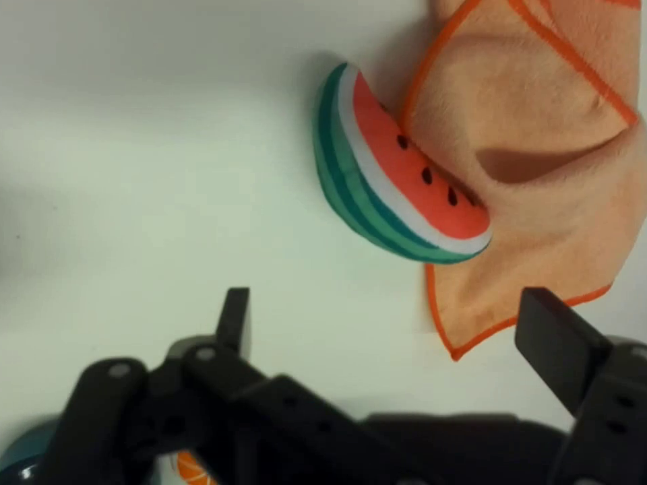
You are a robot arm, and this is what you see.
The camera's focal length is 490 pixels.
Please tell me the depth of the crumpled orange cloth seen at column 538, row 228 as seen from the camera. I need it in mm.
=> roughly 296 mm
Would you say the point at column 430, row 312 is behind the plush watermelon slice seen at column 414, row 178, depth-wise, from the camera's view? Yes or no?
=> yes
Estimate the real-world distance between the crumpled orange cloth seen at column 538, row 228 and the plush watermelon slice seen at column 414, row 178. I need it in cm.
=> roughly 9.9 cm
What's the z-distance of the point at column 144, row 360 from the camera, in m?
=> roughly 0.313 m
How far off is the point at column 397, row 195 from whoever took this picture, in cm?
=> roughly 23.6 cm
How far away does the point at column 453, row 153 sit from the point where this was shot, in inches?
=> roughly 10.2 in
